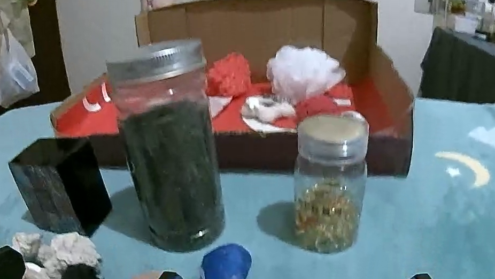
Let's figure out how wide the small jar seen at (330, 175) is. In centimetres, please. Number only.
4.1
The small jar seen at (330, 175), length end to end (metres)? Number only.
0.084
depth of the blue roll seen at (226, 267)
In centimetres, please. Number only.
17.3
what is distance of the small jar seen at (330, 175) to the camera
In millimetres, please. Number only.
176
